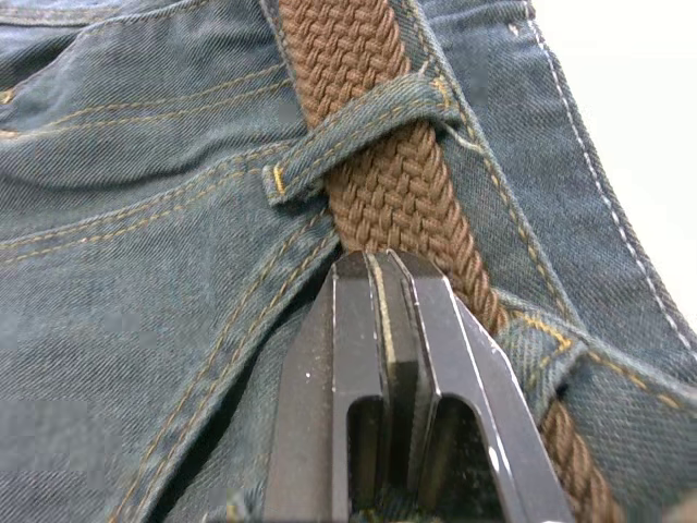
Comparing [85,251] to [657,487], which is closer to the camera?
[657,487]

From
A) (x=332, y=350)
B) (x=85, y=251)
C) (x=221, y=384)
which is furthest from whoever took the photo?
(x=85, y=251)

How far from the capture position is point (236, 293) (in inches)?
3.92

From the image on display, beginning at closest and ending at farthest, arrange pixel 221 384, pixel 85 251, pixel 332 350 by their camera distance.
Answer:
pixel 332 350 < pixel 221 384 < pixel 85 251

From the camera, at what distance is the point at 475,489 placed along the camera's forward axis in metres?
0.054

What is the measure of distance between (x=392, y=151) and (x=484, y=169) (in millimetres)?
22

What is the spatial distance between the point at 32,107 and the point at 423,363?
6.03 inches

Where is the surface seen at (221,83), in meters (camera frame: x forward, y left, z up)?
(0.129, 0.038, 0.054)

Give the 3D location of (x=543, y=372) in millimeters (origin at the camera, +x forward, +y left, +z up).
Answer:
(71, -33, -19)

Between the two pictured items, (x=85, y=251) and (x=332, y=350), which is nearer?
(x=332, y=350)

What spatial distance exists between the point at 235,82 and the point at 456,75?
0.065 meters

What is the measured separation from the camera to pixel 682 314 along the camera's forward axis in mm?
86

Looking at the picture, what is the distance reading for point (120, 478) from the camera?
0.287 ft

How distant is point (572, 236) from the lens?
0.318ft

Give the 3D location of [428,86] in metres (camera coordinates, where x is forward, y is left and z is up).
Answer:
(0.099, -0.019, 0.040)

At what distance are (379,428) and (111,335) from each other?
7.5 cm

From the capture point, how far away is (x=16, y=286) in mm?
114

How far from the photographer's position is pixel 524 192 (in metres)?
0.102

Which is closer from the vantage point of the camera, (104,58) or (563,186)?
(563,186)

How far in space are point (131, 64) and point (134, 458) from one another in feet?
0.374

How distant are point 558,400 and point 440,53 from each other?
8.3 cm

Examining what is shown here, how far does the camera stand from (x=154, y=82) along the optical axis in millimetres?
131

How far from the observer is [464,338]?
63 millimetres
